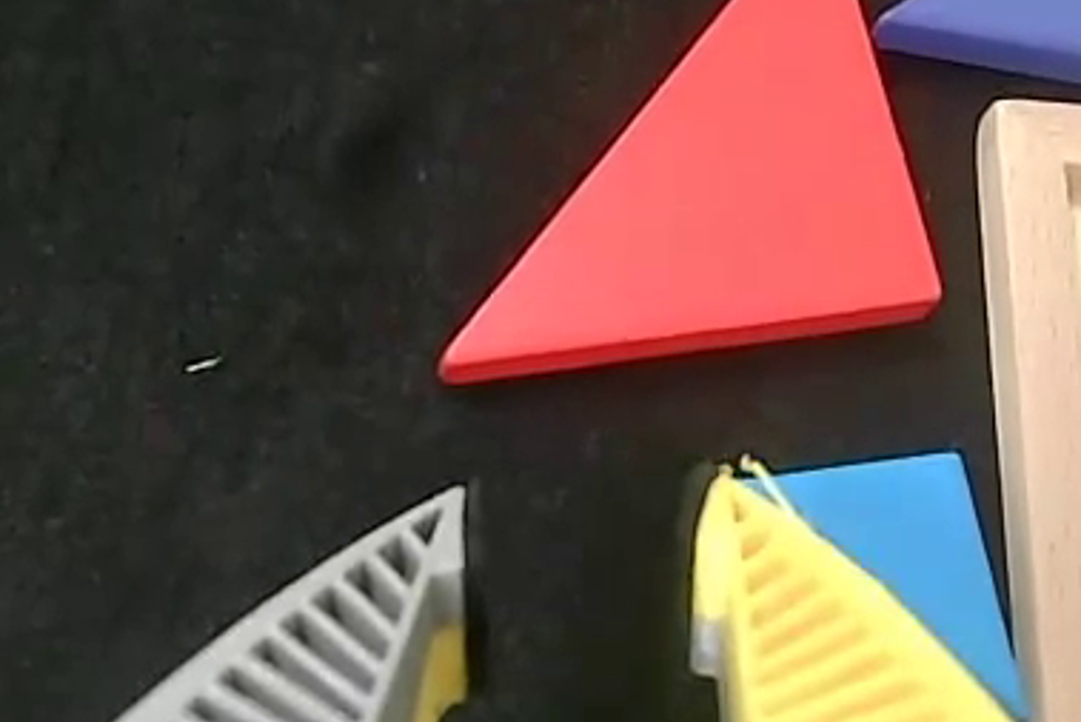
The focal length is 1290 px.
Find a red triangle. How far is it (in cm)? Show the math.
Location: (748, 212)
Edge pixels: (626, 131), (865, 326)
Size in the image = sqrt((865 - 626)^2 + (326 - 131)^2) = 308 px
Physical size: about 4.1 cm
Distance from the camera = focal length * physical size / size in the image = 1290 * 4.1 / 308 = 17.2 cm
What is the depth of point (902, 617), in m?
0.11
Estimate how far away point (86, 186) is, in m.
0.18
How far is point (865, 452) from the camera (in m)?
0.17
